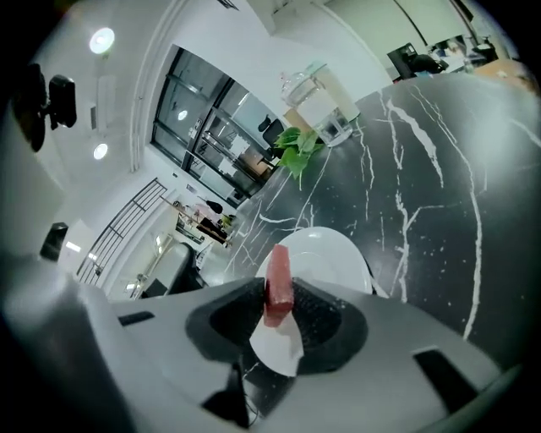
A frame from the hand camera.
[request] How far away from the viewer does the spot at pixel (378, 240) sit?
[reply] In this image, the depth of the spot at pixel (378, 240) is roughly 96 mm.
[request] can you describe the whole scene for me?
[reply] a gripper is reaching over a black table with white marble-like veins, where there's a white dish, a clear container and some green leaves. behind it is a bright office-like room with white walls, ceiling lights and dark-framed glass panels. the view is tilted and has dark, rounded corners.
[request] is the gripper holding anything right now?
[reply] yes, it looks like it's holding a pinkish-red, elongated object between its jaws.
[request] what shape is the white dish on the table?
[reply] round
[request] depth from camera for the plate at (334, 254)
[reply] Looking through the camera, the plate at (334, 254) is about 119 mm away.
[request] For this image, determine the depth of the spot at pixel (207, 172).
[reply] The estimated depth of the spot at pixel (207, 172) from the camera is 4107 mm.
[request] in the picture how much farther away the spot at pixel (226, 134) is than the spot at pixel (334, 112)
[reply] The camera's distance to the spot at pixel (226, 134) is greater than its distance to the spot at pixel (334, 112) by 2849 mm.
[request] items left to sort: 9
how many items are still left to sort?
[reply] 9 items
